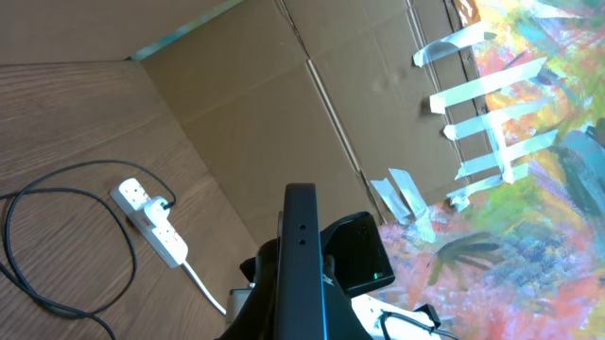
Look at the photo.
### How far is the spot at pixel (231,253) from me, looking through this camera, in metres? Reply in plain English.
Relative to the camera, the spot at pixel (231,253) sits at a depth of 0.910 m.

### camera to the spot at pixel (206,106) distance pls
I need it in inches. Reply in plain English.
The spot at pixel (206,106) lies at roughly 36.5 in from the camera.

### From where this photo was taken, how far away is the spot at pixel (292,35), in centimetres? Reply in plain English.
The spot at pixel (292,35) has a depth from the camera of 84.6 cm.

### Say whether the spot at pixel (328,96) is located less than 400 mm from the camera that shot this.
no

